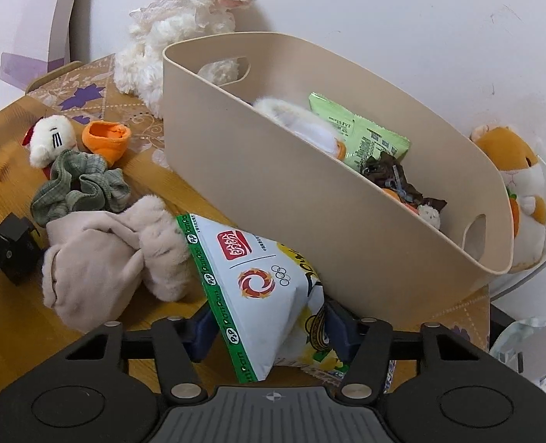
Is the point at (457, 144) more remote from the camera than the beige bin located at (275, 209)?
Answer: yes
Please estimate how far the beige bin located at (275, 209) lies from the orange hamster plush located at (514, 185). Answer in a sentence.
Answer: That's roughly 10.0 inches.
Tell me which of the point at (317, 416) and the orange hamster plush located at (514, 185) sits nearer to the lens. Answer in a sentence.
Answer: The point at (317, 416) is the nearer one.
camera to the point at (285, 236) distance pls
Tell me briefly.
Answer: Estimated at 7.7 inches.
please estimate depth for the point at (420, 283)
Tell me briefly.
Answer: Roughly 5.8 inches from the viewpoint.
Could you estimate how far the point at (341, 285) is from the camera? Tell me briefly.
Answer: Estimated at 7.5 inches.
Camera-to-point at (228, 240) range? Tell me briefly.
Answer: Roughly 5.2 inches.
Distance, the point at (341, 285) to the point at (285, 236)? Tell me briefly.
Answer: Best guess: 2.0 inches.
